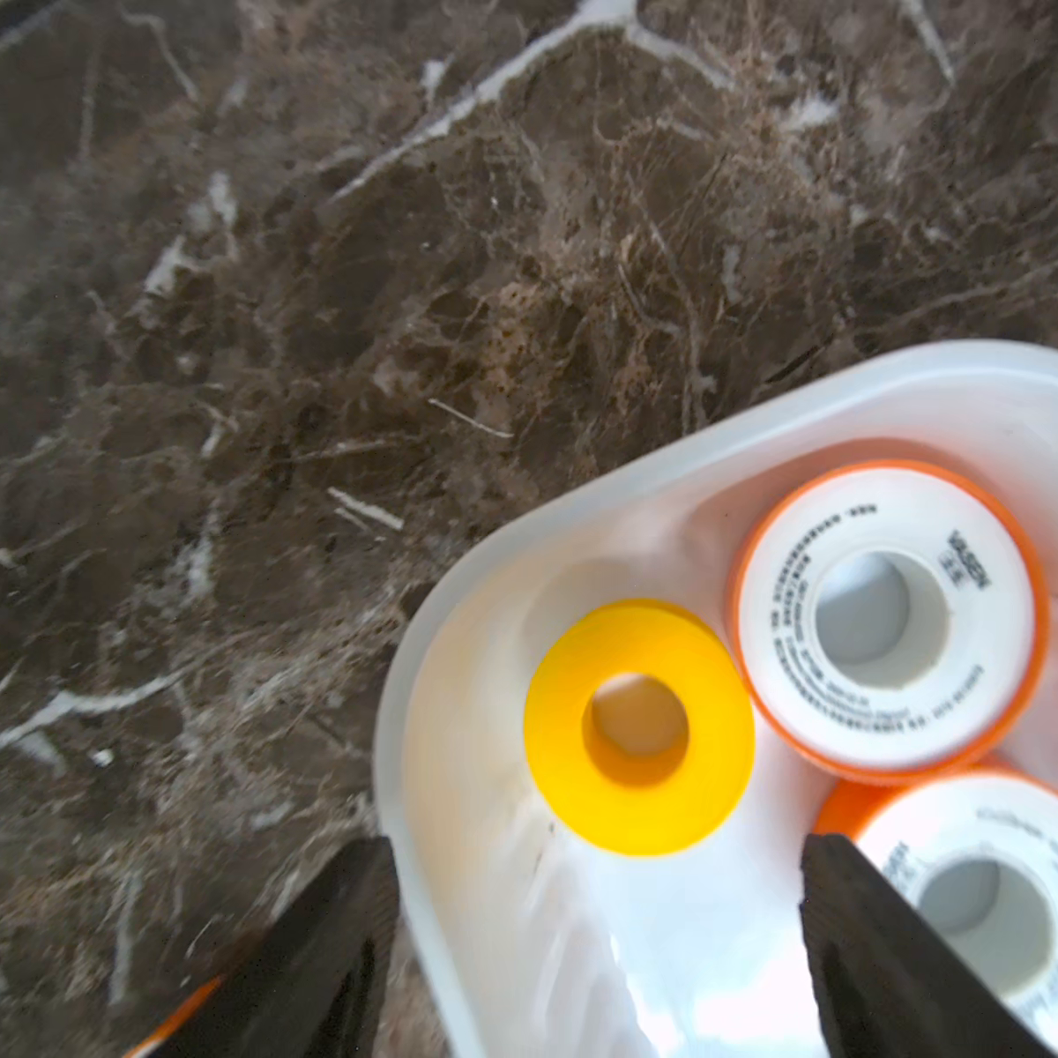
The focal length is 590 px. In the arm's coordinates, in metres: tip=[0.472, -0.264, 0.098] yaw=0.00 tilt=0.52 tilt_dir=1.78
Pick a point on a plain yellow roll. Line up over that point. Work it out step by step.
Plain yellow roll: pixel (644, 806)
Spot straight below the gripper: (622, 738)
Gap right in the image ≈ 0.006 m
Gap up in the image ≈ -0.013 m
Image right, in the arm's axes = (cos(yaw), sin(yaw)) = (cos(0.00), sin(0.00)) = (1.000, 0.000)
Image up, in the arm's axes = (-sin(yaw), cos(yaw)) = (0.000, 1.000)
Move = gap right · image right + gap up · image up = 0.006 · (1.000, 0.000) + (-0.013) · (0.000, 1.000) = (0.006, -0.013) m
New position = tip + move = (0.472, -0.264) + (0.006, -0.013) = (0.478, -0.277) m
Length of the move = √(0.006² + (-0.013)²) = 0.014 m
Lined up before moving (within 0.02 m)? 0.014 < 0.02, so yes
